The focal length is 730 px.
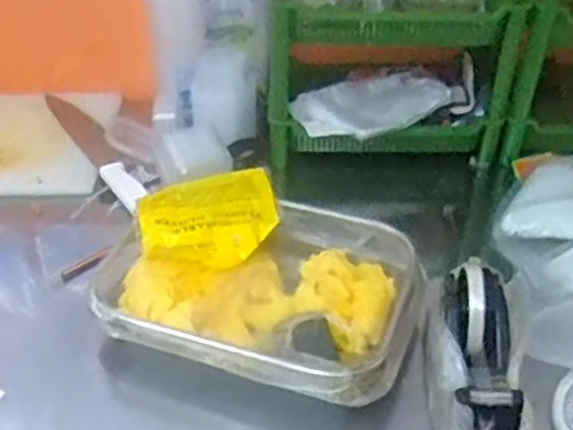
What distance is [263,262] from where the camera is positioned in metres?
0.749

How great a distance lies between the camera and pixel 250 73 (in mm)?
989

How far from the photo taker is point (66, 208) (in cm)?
89.1

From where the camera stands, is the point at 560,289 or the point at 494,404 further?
the point at 560,289

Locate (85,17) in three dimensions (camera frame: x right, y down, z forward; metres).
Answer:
(-0.279, -0.271, 1.037)

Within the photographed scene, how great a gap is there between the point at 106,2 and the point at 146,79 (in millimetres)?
116

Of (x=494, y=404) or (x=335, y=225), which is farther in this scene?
(x=335, y=225)

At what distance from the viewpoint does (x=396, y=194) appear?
1011 millimetres

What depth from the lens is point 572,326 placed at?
2.295 ft

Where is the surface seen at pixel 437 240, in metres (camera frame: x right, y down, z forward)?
(0.209, 0.036, 1.022)

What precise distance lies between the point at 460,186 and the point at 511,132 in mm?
95

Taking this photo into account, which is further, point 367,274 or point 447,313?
point 367,274

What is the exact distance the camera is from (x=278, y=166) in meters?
0.964

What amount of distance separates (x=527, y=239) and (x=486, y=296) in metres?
0.237

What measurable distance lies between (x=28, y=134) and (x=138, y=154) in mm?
166

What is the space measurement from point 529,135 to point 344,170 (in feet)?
0.777

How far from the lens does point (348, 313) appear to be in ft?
2.292

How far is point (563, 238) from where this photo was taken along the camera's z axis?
814 mm

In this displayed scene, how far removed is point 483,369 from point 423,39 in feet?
1.470

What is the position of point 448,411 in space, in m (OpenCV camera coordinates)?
(0.131, 0.159, 0.585)

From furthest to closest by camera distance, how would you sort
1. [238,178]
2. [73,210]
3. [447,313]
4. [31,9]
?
[31,9] > [73,210] > [238,178] > [447,313]

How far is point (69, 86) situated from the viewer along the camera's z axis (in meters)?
1.083

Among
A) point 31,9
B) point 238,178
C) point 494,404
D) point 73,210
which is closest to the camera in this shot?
point 494,404
